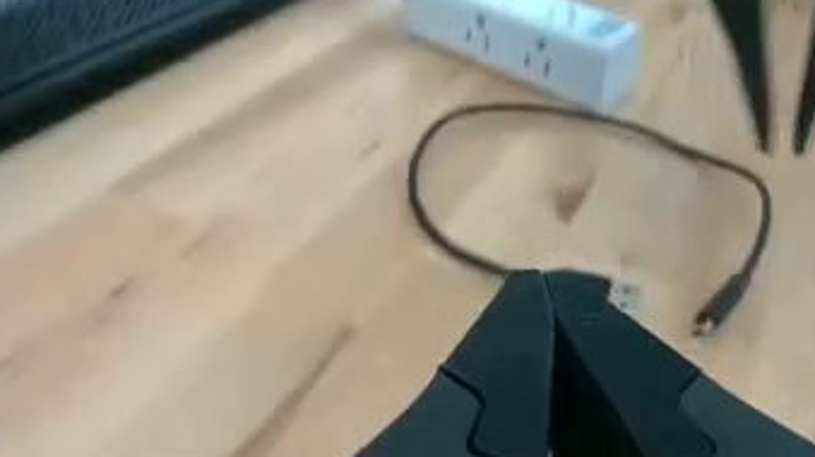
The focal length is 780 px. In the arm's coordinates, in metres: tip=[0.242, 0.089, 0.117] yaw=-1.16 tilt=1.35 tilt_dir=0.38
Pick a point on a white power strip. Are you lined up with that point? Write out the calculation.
White power strip: at (515, 20)
Going straight down, the gripper lands: below the picture
Offset right in the picture ≈ 0.023 m
Offset up in the picture ≈ 0.334 m
Picture right, in the arm's axes = (cos(yaw), sin(yaw)) = (cos(-1.16), sin(-1.16)) = (0.399, -0.917)
Picture up, in the arm's axes = (-sin(yaw), cos(yaw)) = (0.917, 0.399)
Move = offset right × picture right + offset up × picture up = 0.023 × (0.399, -0.917) + 0.334 × (0.917, 0.399) = (0.315, 0.112) m
Target = tip + move = (0.242, 0.089) + (0.315, 0.112) = (0.557, 0.201) m
Distance to move = √(0.315² + 0.112²) = 0.334 m
Lined up (within 0.02 m)? 0.334 ≥ 0.02, so no
